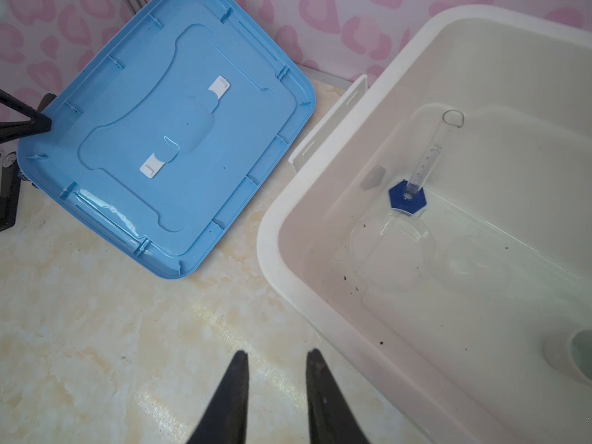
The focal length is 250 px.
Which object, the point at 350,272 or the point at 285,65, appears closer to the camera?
the point at 350,272

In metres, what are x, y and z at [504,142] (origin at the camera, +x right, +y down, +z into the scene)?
(0.178, -0.064, 0.231)

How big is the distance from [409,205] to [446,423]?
24.4 centimetres

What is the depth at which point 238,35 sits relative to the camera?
1.139 feet

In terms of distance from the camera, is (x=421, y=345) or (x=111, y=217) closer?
(x=421, y=345)

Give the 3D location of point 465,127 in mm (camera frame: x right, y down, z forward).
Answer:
(155, -83, 245)

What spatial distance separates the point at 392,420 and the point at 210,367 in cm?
19.6

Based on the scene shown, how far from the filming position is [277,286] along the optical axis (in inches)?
5.32

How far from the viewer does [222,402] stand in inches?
2.65

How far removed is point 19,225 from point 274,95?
466 mm

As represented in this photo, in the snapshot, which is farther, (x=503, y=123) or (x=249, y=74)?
(x=249, y=74)

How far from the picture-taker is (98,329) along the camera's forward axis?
0.31 meters

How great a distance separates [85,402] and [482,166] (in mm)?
505

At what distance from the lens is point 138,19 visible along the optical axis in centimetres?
30.4

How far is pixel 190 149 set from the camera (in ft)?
1.07

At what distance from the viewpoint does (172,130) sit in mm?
318

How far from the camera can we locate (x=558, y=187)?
9.00 inches

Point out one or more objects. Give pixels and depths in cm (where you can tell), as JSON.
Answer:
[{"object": "blue-based cylinder", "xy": [406, 196], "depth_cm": 32.1}, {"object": "white bin", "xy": [268, 238], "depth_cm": 14.5}, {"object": "clear petri dish", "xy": [390, 254]}, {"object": "small white cup", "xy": [590, 357]}]
